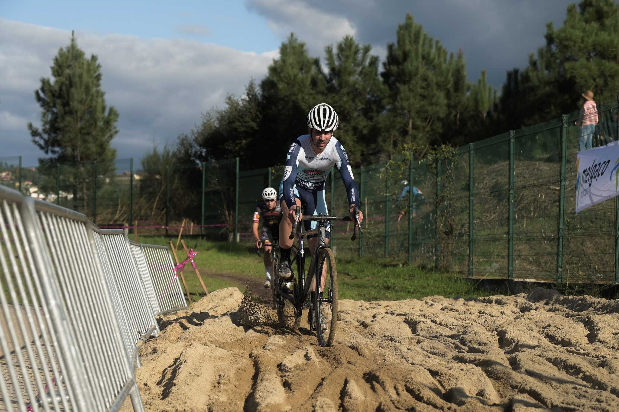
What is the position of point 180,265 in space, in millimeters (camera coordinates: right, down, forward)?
(-2520, 1161, 11555)

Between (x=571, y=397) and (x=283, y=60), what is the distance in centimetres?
2820

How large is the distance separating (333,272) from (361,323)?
70.5 inches

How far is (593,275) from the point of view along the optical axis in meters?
8.73

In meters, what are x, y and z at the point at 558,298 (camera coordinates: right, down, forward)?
(3.39, 1.26, 8.04)

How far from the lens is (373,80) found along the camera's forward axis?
1169 inches

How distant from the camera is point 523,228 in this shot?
10461mm

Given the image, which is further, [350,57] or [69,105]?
[69,105]

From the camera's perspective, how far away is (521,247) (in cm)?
1050

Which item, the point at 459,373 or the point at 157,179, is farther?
the point at 157,179

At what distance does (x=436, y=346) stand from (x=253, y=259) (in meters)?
14.0

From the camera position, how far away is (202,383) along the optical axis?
4.37 metres

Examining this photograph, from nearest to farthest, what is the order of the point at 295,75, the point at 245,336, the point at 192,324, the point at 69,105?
the point at 245,336
the point at 192,324
the point at 295,75
the point at 69,105

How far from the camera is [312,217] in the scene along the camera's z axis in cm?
572

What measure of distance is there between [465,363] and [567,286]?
16.0 ft

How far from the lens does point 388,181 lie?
16.0m

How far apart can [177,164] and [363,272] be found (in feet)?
84.4

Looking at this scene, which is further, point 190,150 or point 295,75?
point 190,150

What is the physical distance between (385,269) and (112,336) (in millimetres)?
10844

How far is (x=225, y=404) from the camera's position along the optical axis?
4.00 m

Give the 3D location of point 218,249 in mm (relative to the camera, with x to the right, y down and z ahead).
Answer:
(-3556, 1693, 23062)

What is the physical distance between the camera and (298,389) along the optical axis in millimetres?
4129

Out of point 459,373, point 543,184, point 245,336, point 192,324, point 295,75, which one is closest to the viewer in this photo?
point 459,373
